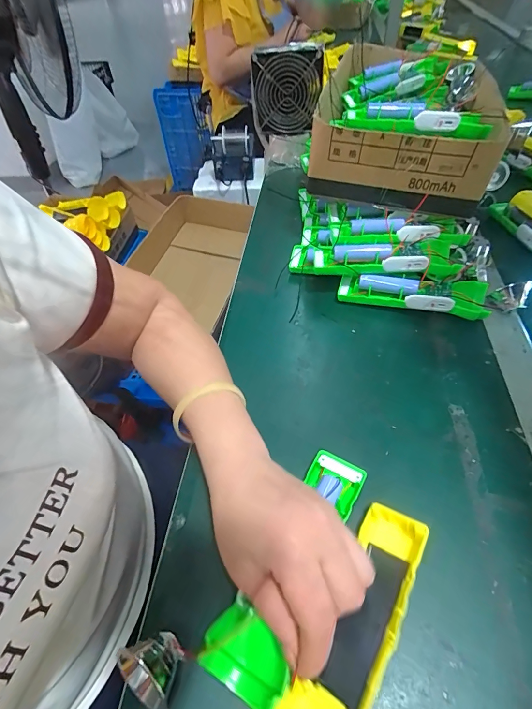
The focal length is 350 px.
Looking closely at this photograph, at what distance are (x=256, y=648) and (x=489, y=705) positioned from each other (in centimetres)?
14.3

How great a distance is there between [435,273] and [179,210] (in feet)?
2.283

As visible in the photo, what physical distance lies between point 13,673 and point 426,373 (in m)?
0.374

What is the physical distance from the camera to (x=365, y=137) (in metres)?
0.396

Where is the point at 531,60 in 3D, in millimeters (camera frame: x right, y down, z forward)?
(950, -1052, 1265)

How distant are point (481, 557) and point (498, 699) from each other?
0.077m

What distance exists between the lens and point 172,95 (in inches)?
70.53

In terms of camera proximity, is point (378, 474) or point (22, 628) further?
point (378, 474)

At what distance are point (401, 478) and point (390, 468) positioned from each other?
11 millimetres

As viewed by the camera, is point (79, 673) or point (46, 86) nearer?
point (79, 673)

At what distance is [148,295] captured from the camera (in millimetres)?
320

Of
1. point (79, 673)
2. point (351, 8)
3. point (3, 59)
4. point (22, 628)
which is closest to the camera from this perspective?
point (22, 628)

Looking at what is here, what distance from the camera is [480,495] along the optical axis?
0.288 m

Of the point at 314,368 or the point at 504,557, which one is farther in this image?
the point at 314,368

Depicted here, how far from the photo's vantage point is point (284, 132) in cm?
66.7

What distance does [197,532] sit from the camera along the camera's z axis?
285 millimetres

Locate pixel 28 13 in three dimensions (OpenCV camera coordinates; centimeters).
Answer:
(-59.0, -84.6, 87.7)

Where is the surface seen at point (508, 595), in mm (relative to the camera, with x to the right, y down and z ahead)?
(169, 167, 246)

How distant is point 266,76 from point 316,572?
732 mm

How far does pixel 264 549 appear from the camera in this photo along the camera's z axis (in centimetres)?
19.6

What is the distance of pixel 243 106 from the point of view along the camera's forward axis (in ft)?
4.449

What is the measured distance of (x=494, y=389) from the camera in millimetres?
352

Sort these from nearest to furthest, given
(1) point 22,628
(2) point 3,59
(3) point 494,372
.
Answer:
(1) point 22,628, (3) point 494,372, (2) point 3,59
